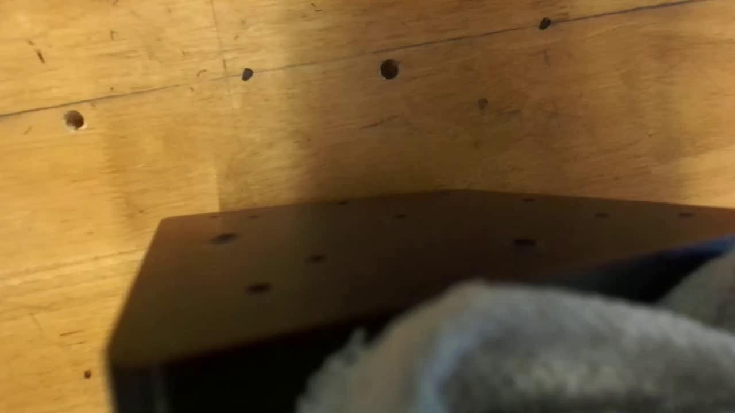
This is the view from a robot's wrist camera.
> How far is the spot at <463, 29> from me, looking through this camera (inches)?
8.0 in or so.
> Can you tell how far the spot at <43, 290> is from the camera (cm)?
The spot at <43, 290> sits about 22.1 cm away.
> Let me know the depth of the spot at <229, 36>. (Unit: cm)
Maybe 20.5 cm.
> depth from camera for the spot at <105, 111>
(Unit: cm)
The depth is 21.0 cm.
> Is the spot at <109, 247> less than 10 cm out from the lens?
nope
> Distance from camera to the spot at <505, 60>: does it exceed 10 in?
nope
